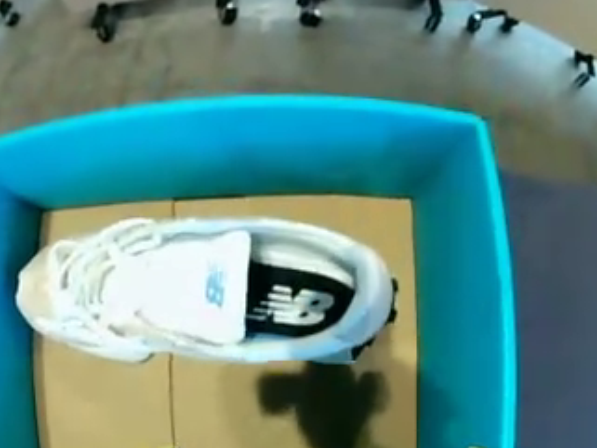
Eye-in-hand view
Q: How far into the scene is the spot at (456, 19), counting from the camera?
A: 150.5 cm
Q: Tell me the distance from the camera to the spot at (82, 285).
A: 22.9 cm
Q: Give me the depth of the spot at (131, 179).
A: 29.1 cm
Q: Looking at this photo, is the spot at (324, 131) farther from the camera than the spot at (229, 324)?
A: yes
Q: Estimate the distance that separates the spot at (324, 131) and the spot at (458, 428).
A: 21.2 cm
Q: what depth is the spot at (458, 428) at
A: 21.7 cm
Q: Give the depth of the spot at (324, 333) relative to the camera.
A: 22.0 cm
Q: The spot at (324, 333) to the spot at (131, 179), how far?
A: 19.3 cm
